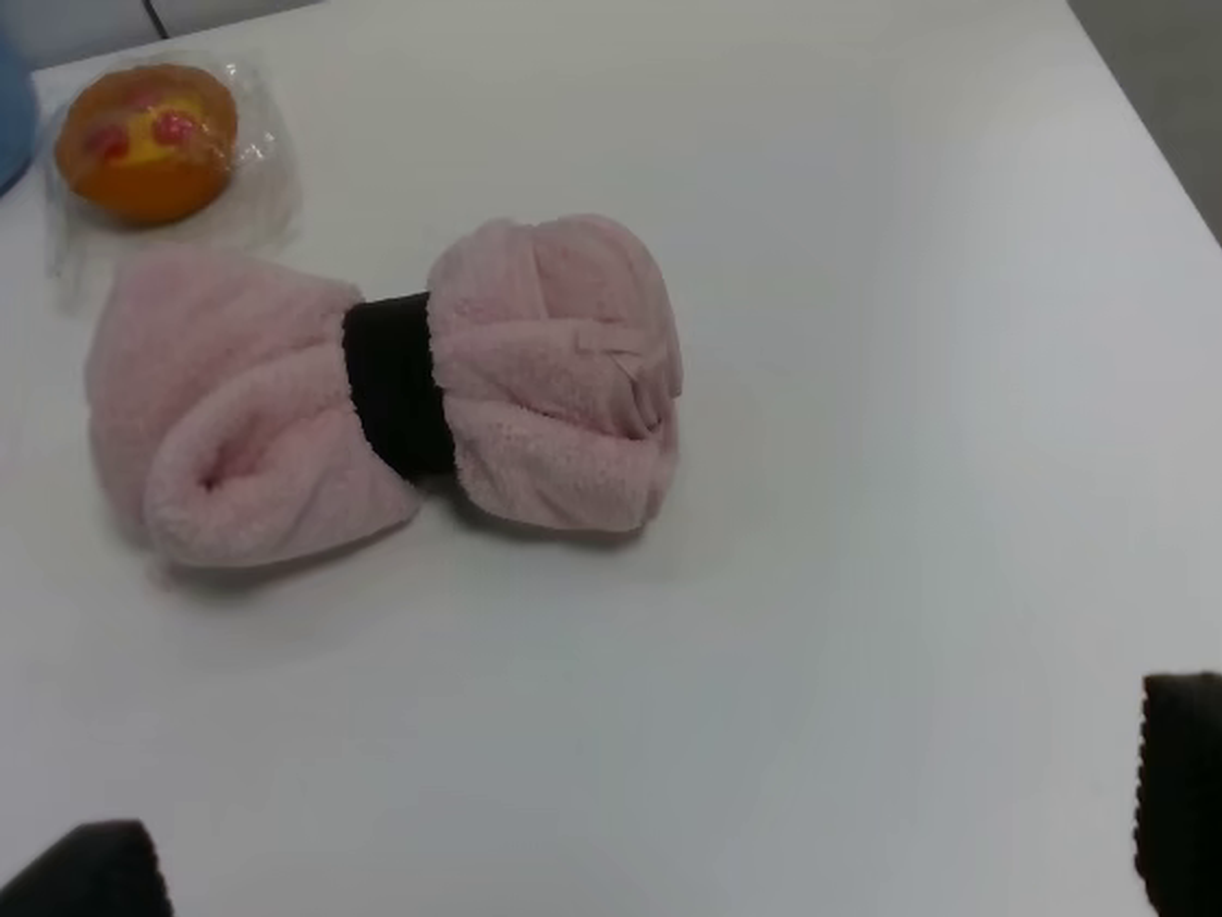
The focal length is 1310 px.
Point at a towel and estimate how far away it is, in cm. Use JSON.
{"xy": [545, 371], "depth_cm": 36.6}
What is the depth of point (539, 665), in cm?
38.5
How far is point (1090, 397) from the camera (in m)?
0.428
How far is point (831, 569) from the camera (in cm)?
39.6
